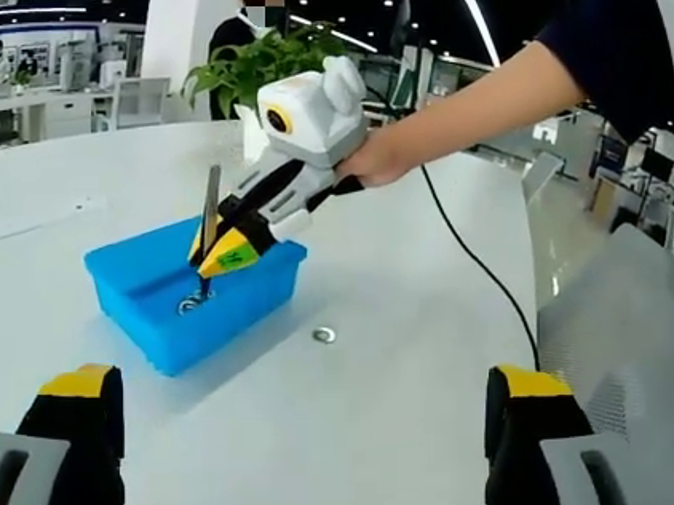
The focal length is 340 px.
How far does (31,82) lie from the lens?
9.601 ft

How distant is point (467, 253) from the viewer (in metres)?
0.497

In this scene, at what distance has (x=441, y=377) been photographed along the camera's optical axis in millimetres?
261

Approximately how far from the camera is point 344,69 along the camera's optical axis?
0.222 metres

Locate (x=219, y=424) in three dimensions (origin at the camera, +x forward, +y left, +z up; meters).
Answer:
(0.186, 0.071, -0.112)

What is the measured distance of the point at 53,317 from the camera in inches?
8.26

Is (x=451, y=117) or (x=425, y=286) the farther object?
(x=425, y=286)

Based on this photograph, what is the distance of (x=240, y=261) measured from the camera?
0.255 m

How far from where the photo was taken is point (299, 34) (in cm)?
63.2

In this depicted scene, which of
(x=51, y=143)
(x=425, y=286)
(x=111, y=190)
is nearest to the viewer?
(x=425, y=286)

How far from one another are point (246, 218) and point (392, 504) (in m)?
0.230

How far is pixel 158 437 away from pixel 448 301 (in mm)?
316

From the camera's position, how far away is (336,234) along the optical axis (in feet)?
1.561

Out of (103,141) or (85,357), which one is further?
(103,141)

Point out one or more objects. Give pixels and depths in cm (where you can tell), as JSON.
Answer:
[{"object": "potted plant", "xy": [264, 66], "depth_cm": 60.5}, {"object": "cable", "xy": [462, 243]}, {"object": "small washer", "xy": [326, 333], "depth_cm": 29.1}]

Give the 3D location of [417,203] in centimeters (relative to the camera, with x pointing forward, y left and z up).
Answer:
(68.2, -16.8, 9.8)

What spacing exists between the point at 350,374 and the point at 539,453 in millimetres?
202

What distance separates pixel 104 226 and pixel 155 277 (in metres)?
0.153
